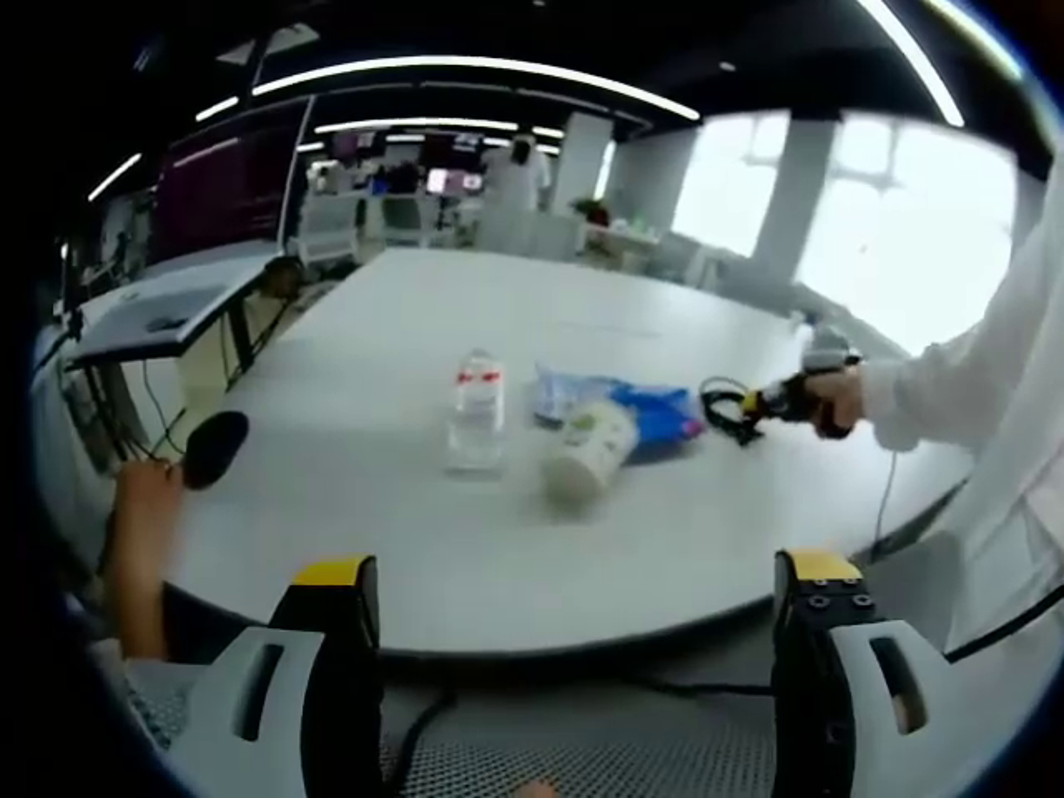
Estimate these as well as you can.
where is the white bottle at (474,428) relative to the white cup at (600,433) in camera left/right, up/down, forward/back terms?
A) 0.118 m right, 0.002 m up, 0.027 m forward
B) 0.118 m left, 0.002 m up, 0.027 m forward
B)

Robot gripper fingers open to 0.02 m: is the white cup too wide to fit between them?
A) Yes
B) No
A)

